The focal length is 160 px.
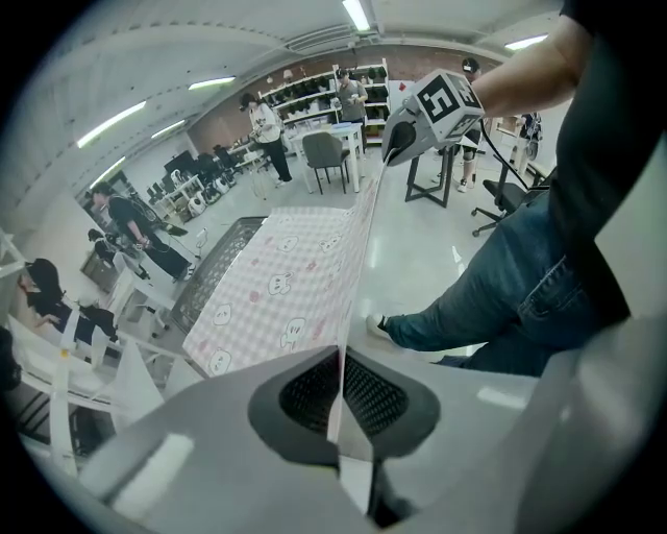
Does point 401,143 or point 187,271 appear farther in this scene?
point 187,271

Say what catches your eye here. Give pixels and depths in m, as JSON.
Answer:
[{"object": "tablecloth", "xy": [282, 281], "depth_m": 0.476}]

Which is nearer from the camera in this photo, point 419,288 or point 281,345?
point 281,345

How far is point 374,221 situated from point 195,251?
8.168 ft

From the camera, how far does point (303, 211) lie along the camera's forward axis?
2.225ft

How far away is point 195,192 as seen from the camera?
2752 millimetres

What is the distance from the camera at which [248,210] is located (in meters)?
2.203

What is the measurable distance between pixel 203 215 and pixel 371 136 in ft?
13.401

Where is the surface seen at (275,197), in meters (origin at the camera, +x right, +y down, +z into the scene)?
(-0.916, -1.103, 2.256)

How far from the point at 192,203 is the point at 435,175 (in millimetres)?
4560

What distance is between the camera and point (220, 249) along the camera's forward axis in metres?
0.656

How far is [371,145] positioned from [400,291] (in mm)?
3687

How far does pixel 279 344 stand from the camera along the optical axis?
0.336 metres

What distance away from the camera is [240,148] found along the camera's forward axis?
11.342ft

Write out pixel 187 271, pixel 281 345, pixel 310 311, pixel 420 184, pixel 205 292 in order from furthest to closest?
pixel 420 184 → pixel 187 271 → pixel 205 292 → pixel 310 311 → pixel 281 345

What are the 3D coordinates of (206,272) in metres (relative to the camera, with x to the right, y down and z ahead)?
(-0.559, 0.020, 0.581)

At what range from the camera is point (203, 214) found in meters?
2.644

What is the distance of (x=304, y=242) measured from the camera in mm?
565
